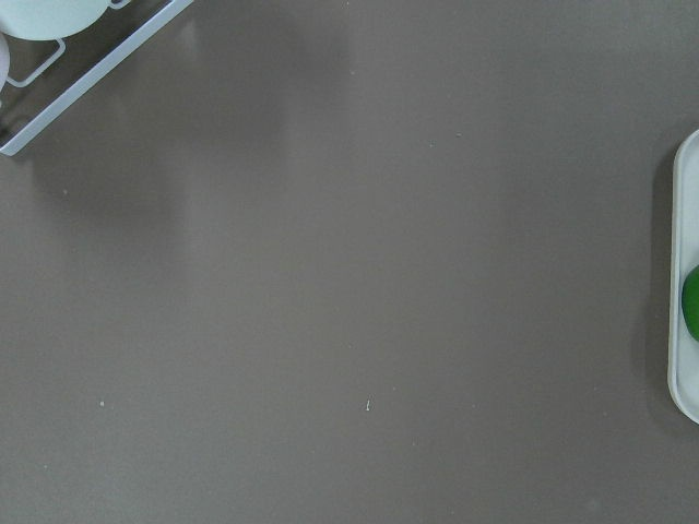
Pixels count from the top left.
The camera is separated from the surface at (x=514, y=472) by 0.367 m.
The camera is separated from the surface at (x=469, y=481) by 0.365 m.
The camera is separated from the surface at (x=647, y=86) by 0.378 m.
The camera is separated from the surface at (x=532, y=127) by 0.375 m.
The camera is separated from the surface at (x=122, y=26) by 0.367 m.
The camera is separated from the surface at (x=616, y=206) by 0.375 m.
